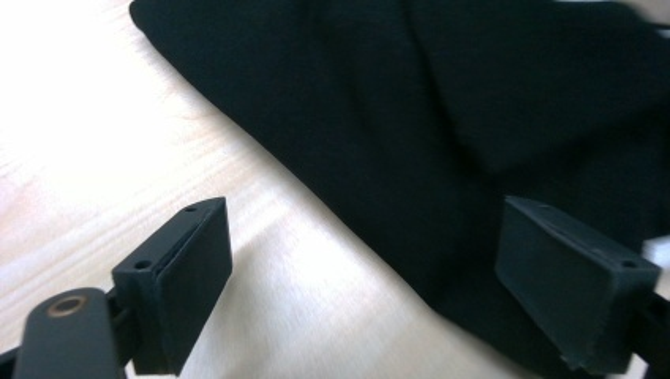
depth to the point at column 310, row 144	0.114 m
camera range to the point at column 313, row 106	0.123 m
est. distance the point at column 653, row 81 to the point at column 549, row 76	0.036 m
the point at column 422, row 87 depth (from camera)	0.132 m
